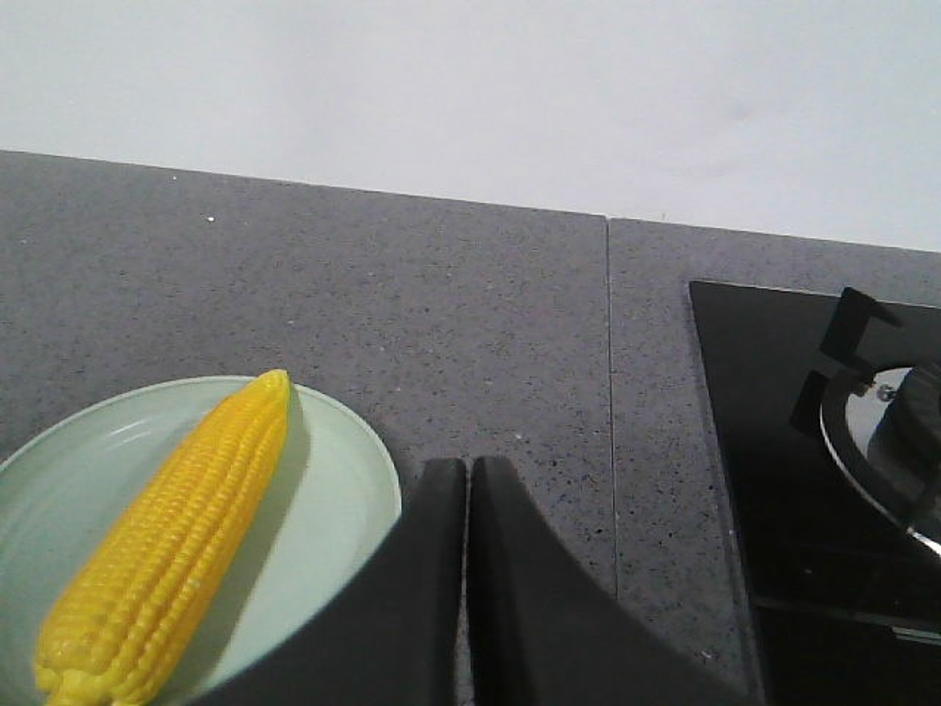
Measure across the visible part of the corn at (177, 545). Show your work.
Real size ≈ 4.8 cm
Opposite edges: (125, 510), (222, 576)
Size in pixels = √((222 - 125)² + (576 - 510)²) = 117 px
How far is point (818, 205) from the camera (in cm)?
62.2
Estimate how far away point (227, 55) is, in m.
0.630
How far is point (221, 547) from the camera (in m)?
0.305
